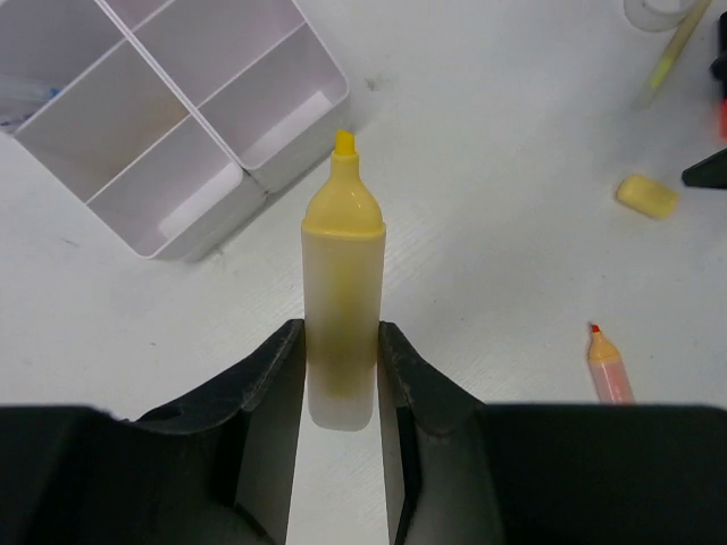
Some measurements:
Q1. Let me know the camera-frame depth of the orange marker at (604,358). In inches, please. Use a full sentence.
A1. The distance between the lens and the orange marker at (604,358) is 13.5 inches.

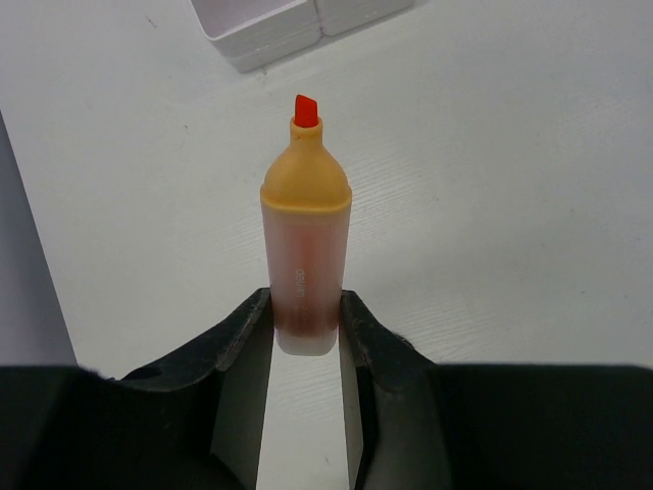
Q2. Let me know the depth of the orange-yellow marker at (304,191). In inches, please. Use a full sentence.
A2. The distance between the lens and the orange-yellow marker at (304,191) is 3.8 inches.

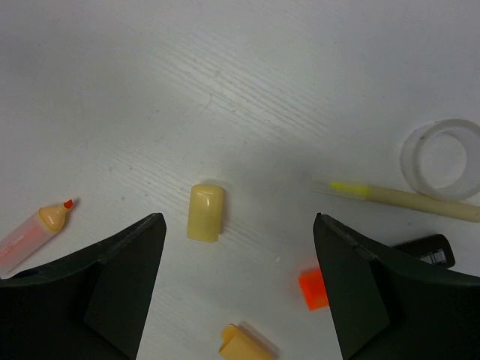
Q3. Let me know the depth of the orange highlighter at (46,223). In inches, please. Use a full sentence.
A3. The distance between the lens and the orange highlighter at (46,223) is 9.3 inches.

